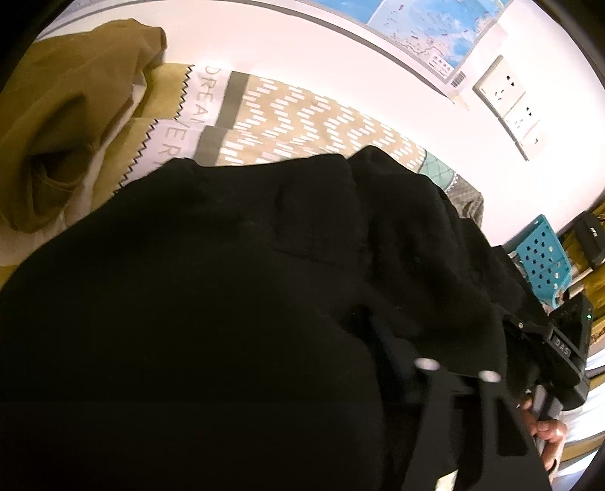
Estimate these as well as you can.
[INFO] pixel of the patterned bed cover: (x=302, y=117)
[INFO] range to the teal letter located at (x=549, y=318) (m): Not visible
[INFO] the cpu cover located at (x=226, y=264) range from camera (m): Not in view
